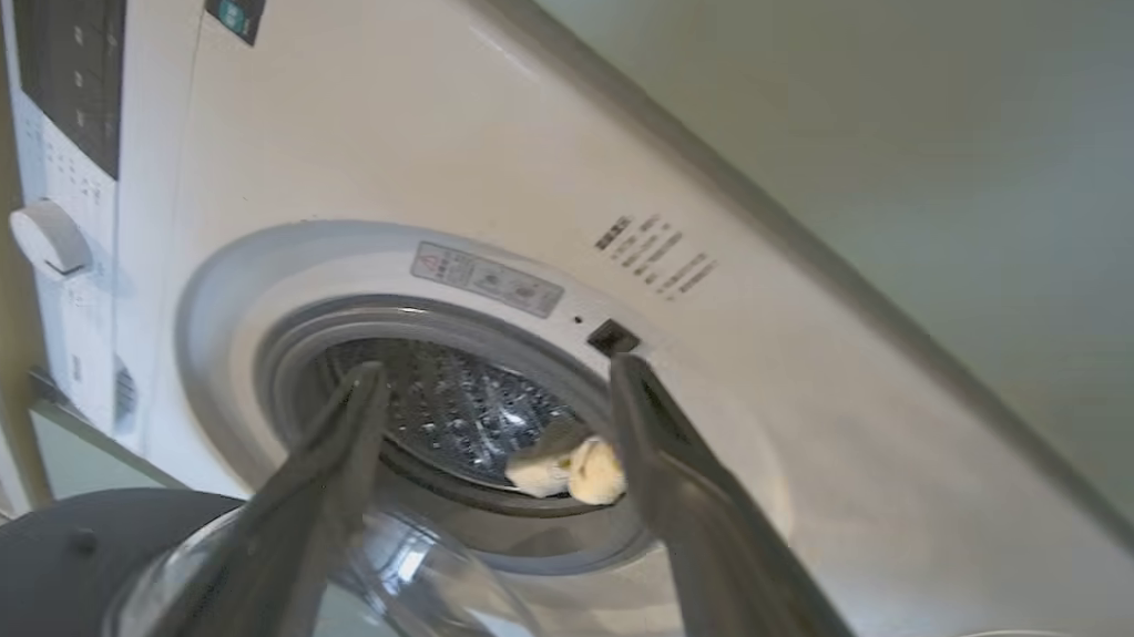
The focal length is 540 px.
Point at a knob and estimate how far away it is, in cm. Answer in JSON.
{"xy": [48, 237], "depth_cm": 32.2}
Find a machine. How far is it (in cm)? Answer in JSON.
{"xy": [344, 184], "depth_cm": 24.8}
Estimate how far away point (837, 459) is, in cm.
28.4
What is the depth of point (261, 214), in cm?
27.4
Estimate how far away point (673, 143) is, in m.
0.201
